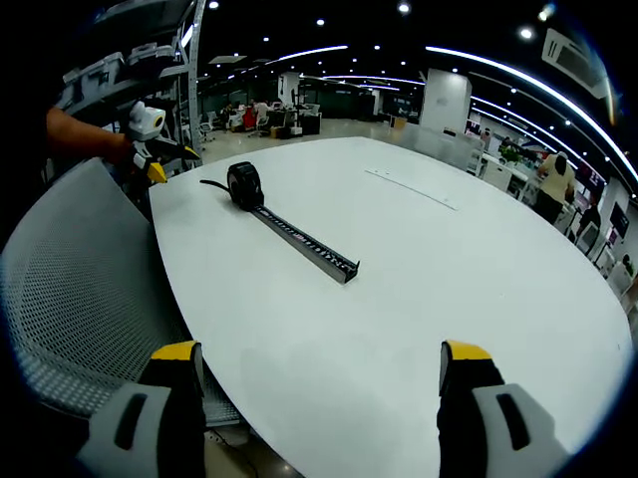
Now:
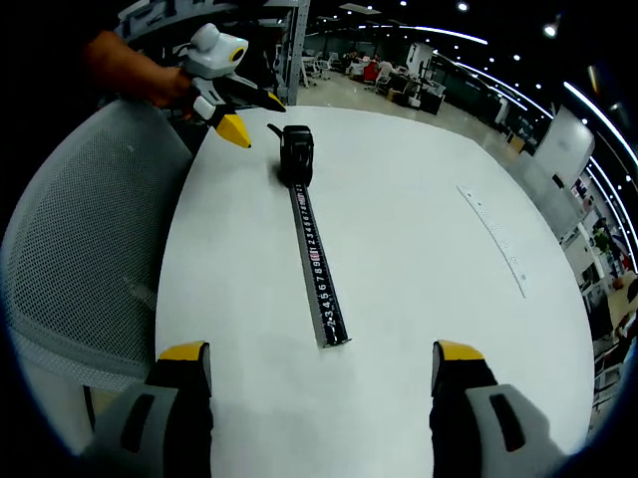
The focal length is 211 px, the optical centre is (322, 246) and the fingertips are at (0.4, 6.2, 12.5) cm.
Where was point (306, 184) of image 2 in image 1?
[262, 204]
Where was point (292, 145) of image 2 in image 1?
[244, 176]
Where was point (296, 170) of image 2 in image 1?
[251, 195]
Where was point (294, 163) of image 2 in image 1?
[249, 189]
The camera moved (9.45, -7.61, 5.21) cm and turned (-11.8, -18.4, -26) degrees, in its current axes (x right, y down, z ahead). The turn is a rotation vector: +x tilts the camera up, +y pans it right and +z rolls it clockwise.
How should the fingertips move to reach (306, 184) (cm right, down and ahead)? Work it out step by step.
In image 1: (262, 204)
Lens distortion: small
With the camera's turn undone = (262, 204) rotated by (11.8, 18.4, 26) degrees = (363, 151)
Disparity in x = 363 − 306 = 57 px
Pixels from centre = 363 − 322 = 41 px
Depth = (focal length × move right − pixels from centre × move ahead) ÷ disparity = (211 × 9.45 − 41 × 5.21) ÷ 57 = (1993.95 − 213.61) ÷ 57 = 1780.34 ÷ 57 = 31.2 cm
Right of the camera ≈ -2.4 cm
Down from the camera ≈ -9.4 cm
Offset = (right, down, depth) − fingertips = (-2.4, -9.4, 31.2) − (0.4, 6.2, 12.5) = (-2.8, -15.6, 18.7) cm
Is that point where the fingertips would close? no
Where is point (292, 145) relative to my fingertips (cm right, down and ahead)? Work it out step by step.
In image 1: (244, 176)
Lens distortion: small
With the camera's turn undone = (244, 176) rotated by (11.8, 18.4, 26) degrees = (359, 114)
Disparity in x = 359 − 292 = 67 px
Pixels from centre = 359 − 322 = 37 px
Depth = (focal length × move right − pixels from centre × move ahead) ÷ disparity = (211 × 9.45 − 37 × 5.21) ÷ 67 = (1993.95 − 192.77) ÷ 67 = 1801.18 ÷ 67 = 26.9 cm
Right of the camera ≈ -4.1 cm
Down from the camera ≈ -14.0 cm
Offset = (right, down, depth) − fingertips = (-4.1, -14.0, 26.9) − (0.4, 6.2, 12.5) = (-4.5, -20.2, 14.4) cm
Is that point where the fingertips would close? no
